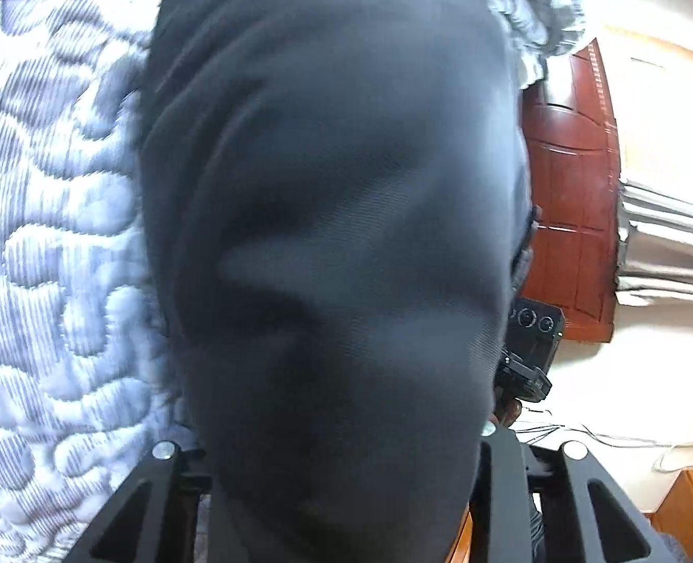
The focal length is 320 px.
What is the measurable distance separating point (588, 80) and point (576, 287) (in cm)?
102.0

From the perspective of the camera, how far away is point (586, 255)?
1196 mm

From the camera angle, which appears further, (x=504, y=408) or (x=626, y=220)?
(x=626, y=220)

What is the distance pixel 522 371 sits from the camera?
22.2cm

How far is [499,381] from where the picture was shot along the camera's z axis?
0.784 ft

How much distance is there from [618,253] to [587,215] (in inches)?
11.71

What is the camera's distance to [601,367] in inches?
53.66

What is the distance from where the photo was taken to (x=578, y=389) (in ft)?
4.690

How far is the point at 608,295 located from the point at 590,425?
857 millimetres

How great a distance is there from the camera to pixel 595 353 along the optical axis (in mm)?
1374

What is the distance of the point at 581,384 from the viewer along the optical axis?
142.2 cm

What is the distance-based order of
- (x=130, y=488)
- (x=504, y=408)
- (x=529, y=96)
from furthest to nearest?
1. (x=529, y=96)
2. (x=504, y=408)
3. (x=130, y=488)

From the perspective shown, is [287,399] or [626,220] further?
[626,220]

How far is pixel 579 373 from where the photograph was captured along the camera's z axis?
4.672ft

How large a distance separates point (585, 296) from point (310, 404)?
5.630 ft

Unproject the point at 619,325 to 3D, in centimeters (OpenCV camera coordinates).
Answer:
(153.5, 23.2, 128.3)

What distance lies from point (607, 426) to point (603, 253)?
3.706 feet

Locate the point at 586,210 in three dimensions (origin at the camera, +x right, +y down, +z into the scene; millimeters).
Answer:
(1089, -340, 1124)

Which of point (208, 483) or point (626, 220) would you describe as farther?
point (626, 220)

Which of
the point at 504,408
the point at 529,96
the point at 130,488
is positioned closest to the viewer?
the point at 130,488

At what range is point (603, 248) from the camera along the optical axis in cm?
116.3

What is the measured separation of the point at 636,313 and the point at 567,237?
73.4cm

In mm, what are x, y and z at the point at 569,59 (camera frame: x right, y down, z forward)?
(960, -1017, 881)
